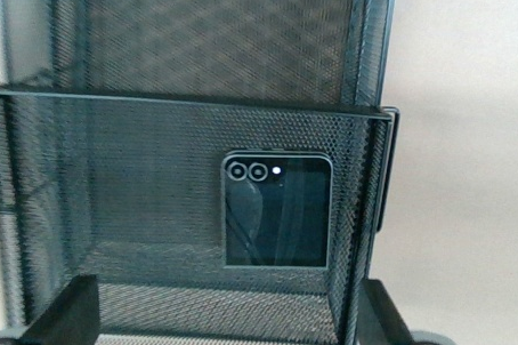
Please report the distance between the lens and the slim black phone seen at (277, 192). [millimetres] Just the number.
290

Grasp planning: width of the slim black phone seen at (277, 192), in millimetres? Just the number.
71

